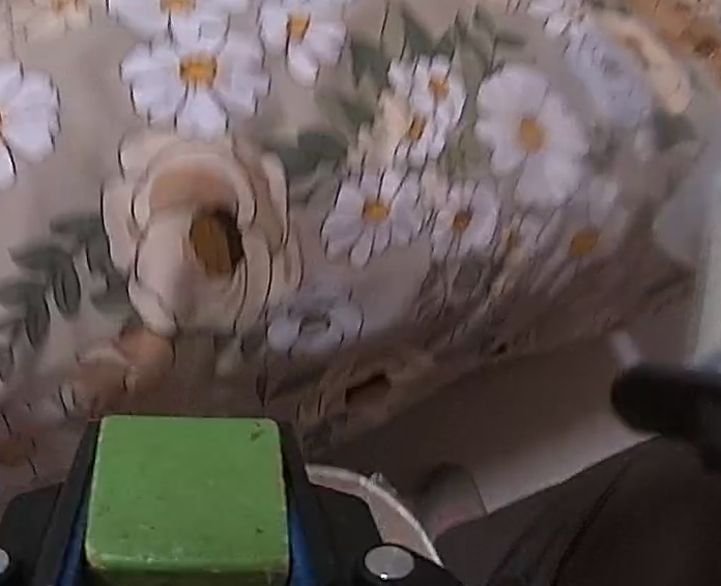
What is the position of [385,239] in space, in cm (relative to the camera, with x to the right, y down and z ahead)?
(1.2, -2.5, 29.8)

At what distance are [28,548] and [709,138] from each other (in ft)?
1.489

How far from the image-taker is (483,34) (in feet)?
1.079

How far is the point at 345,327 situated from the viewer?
31.1 cm

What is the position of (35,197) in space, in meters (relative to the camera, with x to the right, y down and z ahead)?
(-0.124, -0.038, 0.221)

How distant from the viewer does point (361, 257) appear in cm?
29.7

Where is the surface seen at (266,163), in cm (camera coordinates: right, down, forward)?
(-3.9, -5.5, 26.4)

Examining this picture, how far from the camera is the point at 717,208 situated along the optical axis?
13.8 cm

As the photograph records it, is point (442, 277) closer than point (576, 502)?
Yes

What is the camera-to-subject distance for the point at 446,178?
302 millimetres

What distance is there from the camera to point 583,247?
1.182 ft

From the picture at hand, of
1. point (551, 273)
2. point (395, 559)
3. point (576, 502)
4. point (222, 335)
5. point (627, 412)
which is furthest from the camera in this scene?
point (576, 502)

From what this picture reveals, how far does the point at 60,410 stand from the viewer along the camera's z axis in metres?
0.244

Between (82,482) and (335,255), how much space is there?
0.210 m

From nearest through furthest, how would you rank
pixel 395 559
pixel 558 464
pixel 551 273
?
pixel 395 559 < pixel 551 273 < pixel 558 464

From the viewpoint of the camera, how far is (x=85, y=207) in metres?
0.229

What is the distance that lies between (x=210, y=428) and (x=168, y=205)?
16.3 cm

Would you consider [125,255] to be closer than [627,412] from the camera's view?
No

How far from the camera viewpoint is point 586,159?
0.338m

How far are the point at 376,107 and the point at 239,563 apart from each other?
245mm

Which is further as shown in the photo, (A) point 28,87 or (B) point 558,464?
(B) point 558,464

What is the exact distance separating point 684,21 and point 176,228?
0.464 meters

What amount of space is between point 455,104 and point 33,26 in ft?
0.688
